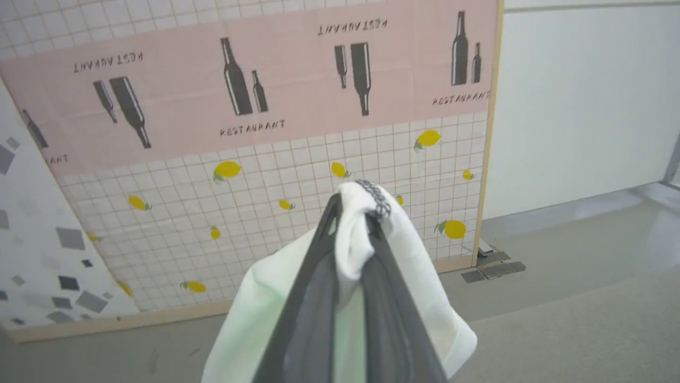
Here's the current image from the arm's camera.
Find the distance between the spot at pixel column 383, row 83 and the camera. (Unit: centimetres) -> Roughly 69.9 centimetres from the viewpoint.
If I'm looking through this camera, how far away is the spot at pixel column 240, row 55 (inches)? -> Maybe 24.7 inches.
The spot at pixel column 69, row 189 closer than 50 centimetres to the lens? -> no
